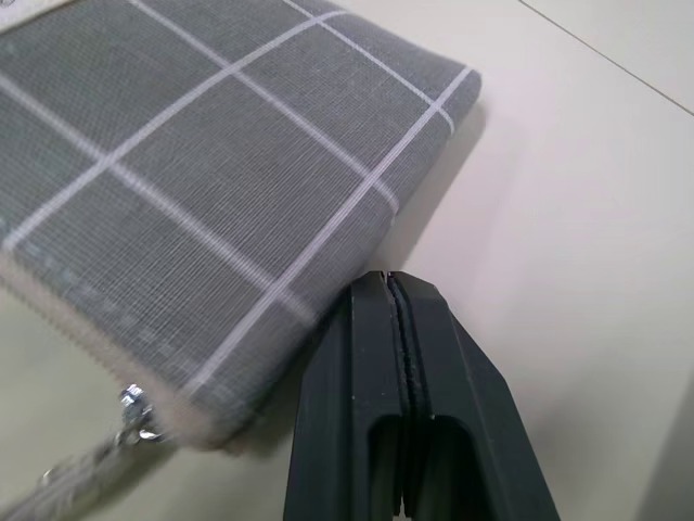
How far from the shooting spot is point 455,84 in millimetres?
115

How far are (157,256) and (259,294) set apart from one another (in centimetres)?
1.8

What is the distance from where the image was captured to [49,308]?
0.067 meters

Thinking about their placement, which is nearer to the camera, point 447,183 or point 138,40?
point 138,40

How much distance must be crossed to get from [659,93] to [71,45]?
0.205 metres

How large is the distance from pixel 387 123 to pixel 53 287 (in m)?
0.074

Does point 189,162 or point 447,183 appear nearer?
point 189,162

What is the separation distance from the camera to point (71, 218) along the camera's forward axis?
0.230 ft

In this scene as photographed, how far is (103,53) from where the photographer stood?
0.084 m

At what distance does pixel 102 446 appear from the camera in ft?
0.239

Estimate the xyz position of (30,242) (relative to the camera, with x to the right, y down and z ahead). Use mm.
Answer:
(-49, -3, 67)

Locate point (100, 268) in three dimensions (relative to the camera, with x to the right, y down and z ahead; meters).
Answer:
(-0.039, 0.001, 0.069)

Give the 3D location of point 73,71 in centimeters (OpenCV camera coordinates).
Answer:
(-5.1, -3.6, 8.0)

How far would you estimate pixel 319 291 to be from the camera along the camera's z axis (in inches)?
3.11

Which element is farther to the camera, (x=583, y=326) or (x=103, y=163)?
(x=583, y=326)

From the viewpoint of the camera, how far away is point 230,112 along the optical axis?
0.286ft

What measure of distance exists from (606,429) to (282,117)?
9.9cm

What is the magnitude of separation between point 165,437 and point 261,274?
0.031 metres

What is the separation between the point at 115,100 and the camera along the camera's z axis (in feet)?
0.262

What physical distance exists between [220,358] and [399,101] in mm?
72

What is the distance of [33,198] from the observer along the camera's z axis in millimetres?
70
